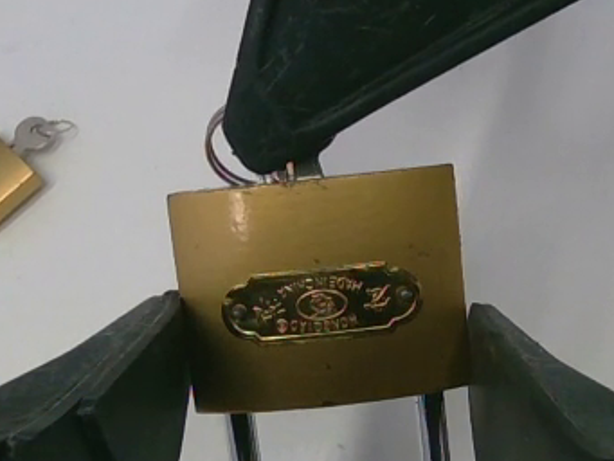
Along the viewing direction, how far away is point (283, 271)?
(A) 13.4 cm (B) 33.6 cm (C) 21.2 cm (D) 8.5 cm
(A)
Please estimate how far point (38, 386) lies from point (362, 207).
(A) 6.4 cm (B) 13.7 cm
(A)
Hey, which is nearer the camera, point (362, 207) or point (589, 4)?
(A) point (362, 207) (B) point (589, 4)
(A)
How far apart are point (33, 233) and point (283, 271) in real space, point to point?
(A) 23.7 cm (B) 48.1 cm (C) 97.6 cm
(A)
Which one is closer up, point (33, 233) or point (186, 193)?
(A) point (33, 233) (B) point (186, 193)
(B)
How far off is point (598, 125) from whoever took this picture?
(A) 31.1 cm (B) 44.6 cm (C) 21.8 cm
(A)
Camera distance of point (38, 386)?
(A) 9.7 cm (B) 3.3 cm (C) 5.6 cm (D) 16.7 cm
(A)
